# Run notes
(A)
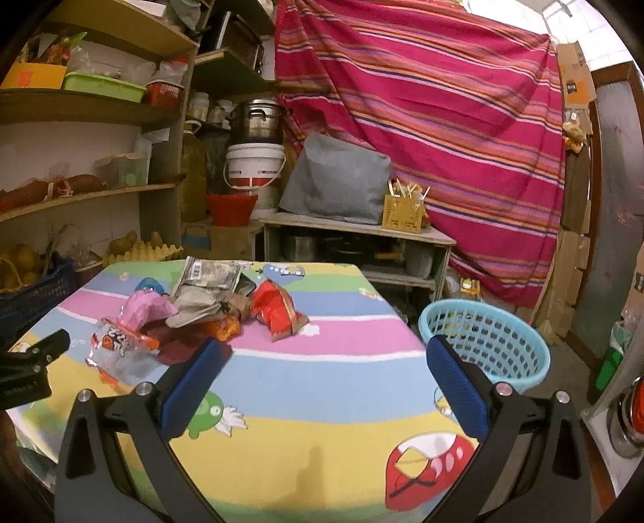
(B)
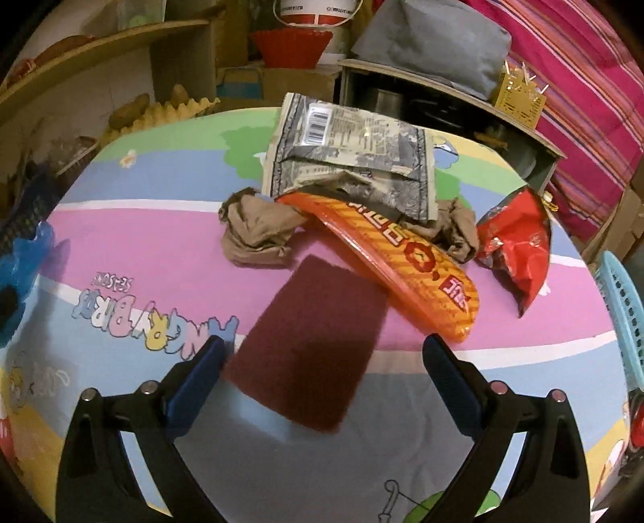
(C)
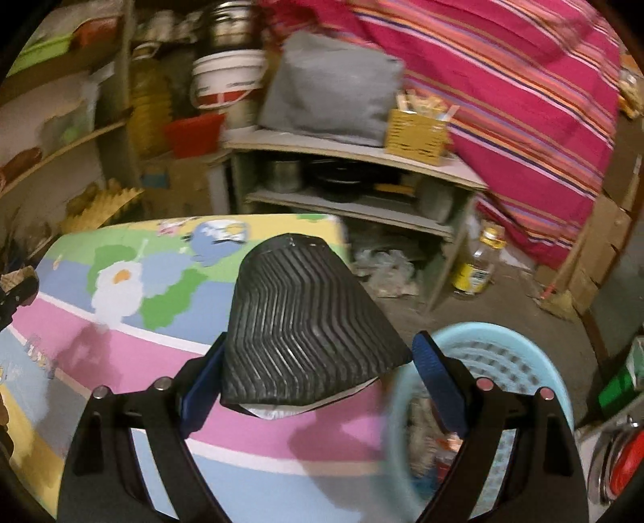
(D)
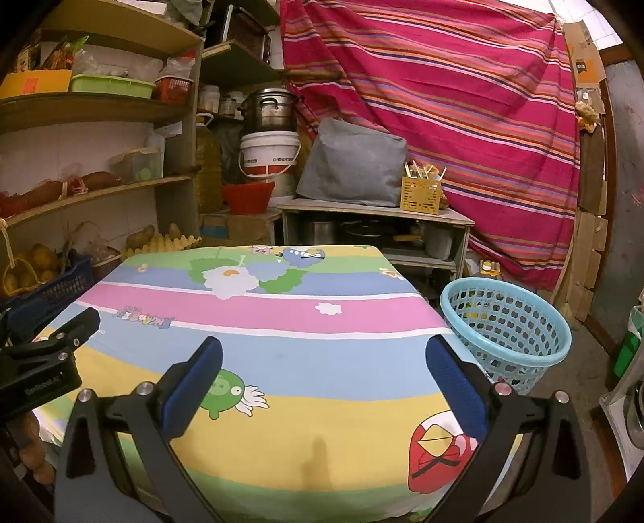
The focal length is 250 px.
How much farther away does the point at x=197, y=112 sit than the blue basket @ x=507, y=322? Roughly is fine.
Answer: 19 inches
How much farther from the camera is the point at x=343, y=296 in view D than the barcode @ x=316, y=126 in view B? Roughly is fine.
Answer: 9 inches
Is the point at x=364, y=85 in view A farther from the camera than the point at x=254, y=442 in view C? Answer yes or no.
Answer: Yes
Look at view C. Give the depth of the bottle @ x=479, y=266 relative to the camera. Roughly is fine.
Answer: 35 inches
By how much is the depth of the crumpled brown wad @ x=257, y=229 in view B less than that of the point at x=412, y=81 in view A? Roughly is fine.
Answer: 34 inches
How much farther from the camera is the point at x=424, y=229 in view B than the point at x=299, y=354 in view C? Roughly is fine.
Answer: 2 inches
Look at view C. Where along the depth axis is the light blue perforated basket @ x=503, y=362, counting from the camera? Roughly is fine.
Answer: 10 inches
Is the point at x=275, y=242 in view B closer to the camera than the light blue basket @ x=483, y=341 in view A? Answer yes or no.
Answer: Yes
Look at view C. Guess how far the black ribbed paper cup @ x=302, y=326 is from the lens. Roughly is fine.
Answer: 4 inches
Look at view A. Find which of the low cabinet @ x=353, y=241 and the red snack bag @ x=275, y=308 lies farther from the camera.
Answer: The low cabinet
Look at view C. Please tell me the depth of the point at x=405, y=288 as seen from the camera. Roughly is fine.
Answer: 38 inches
